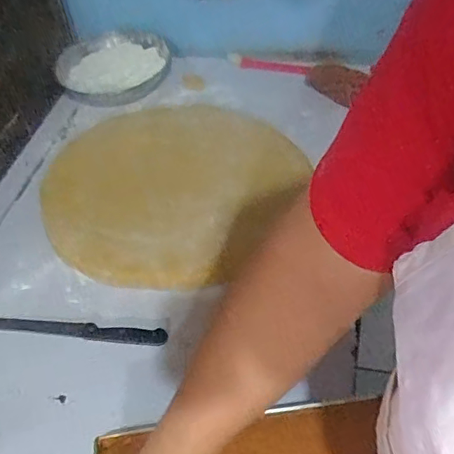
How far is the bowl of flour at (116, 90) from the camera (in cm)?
118.8
